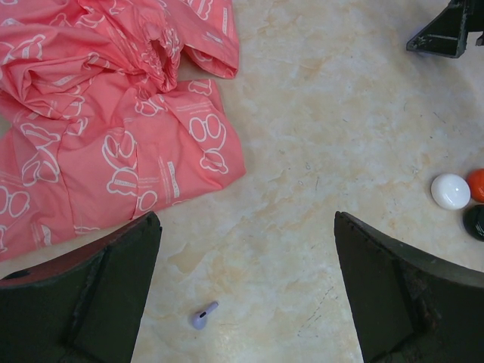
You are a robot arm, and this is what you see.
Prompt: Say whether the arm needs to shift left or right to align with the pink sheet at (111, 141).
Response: left

